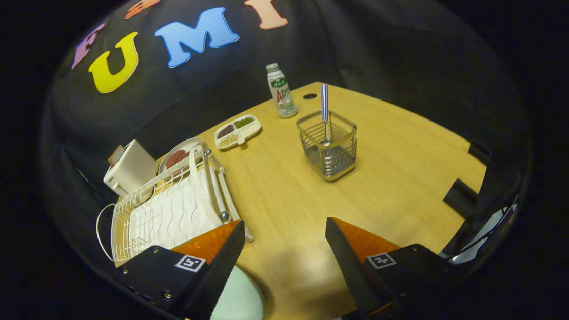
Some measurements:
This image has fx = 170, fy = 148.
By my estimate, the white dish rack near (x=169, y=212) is 33 cm from the camera.
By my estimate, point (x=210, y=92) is 67 cm from the camera.
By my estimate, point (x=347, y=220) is 22 cm from the camera.
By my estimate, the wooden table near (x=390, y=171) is 25 cm from the camera.
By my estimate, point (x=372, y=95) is 78 cm from the camera.
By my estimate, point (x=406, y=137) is 29 cm from the camera.
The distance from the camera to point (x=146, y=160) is 45 cm.
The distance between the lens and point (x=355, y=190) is 25 cm.
